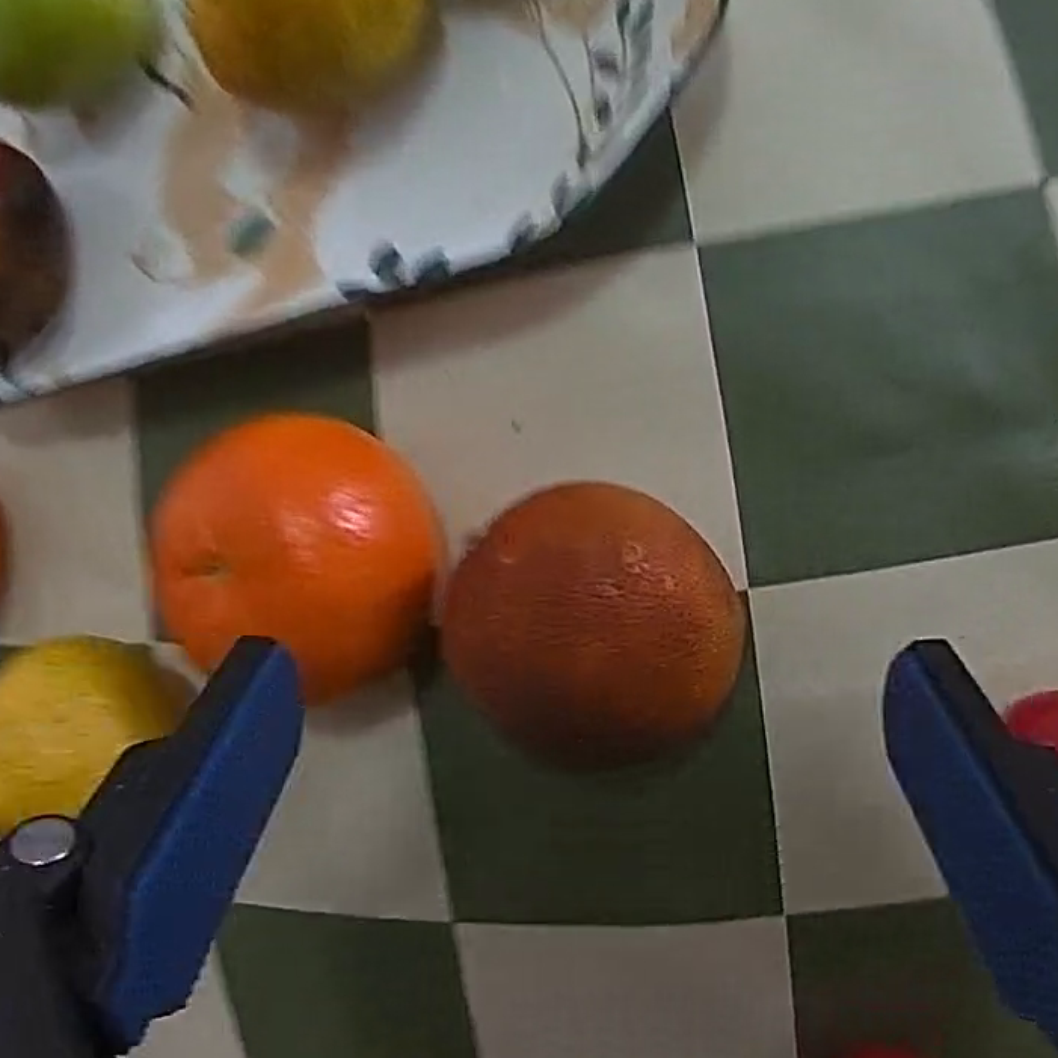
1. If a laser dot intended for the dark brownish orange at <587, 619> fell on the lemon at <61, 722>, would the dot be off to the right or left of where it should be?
left
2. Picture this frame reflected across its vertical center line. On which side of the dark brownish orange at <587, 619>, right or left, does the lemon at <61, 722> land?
right
